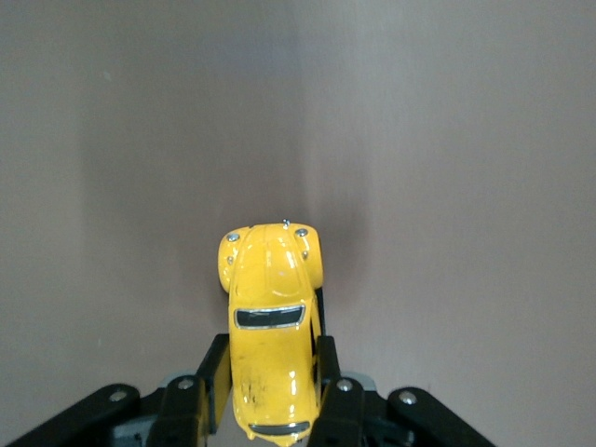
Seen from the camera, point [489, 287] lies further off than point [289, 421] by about 2.8 cm.
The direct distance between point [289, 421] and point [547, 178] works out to 16.1 cm.
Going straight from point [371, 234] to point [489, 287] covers 6.3 cm.
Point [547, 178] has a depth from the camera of 17.0 cm.
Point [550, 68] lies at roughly 16.7 cm from the camera.
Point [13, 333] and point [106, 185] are 9.0 cm apart.
